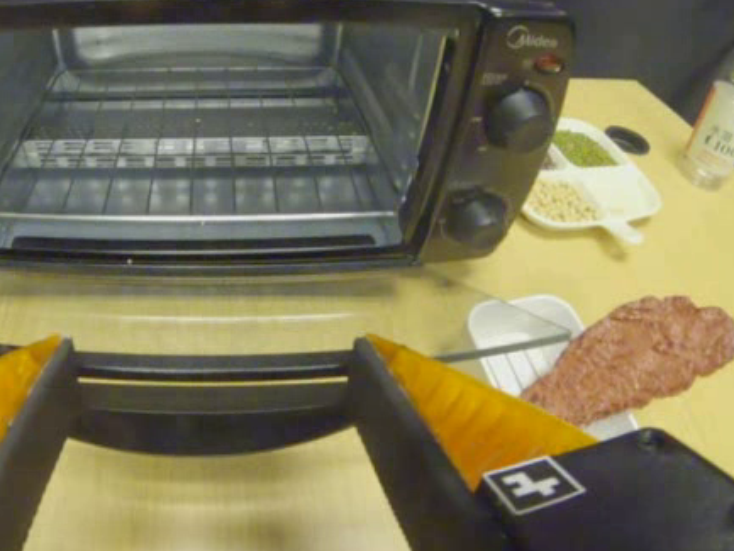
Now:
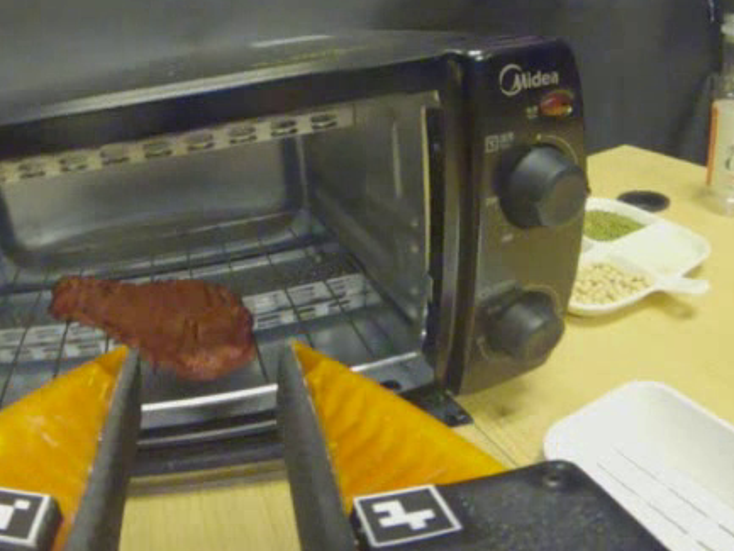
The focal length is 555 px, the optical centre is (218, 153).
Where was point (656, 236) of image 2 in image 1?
[621, 178]
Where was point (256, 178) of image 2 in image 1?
[298, 37]
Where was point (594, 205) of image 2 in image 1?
[575, 133]
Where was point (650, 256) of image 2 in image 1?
[608, 193]
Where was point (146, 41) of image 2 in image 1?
out of view
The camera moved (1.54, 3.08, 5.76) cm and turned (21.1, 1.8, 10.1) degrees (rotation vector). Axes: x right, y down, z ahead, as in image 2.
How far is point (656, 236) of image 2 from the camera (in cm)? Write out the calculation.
Match in image 1: (621, 178)
Lens distortion: too large to triangulate
Depth by eye ≈ 33.0 cm
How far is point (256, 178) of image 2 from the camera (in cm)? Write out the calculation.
Match in image 1: (298, 37)
Lens distortion: too large to triangulate
Depth by eye ≈ 42.3 cm
